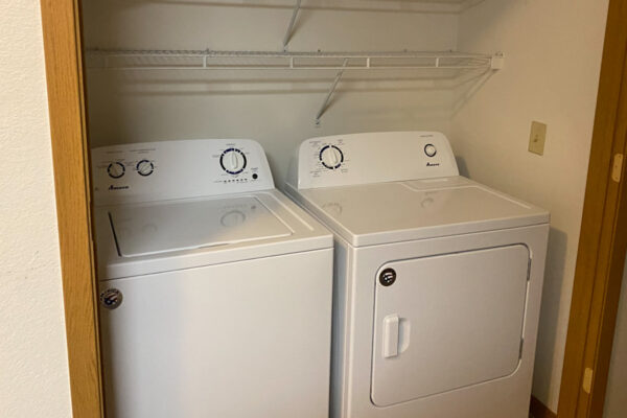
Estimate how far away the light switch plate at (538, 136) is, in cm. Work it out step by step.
Edge pixels: (539, 121), (535, 154)
Physical size ≈ 11.8 cm
Size in pixels = √((539 − 535)² + (154 − 121)²) = 33 px
Focal length ≈ 590 px
Depth = focal length × physical size ÷ size in pixels = 590 × 11.8 ÷ 33 = 211.0 cm
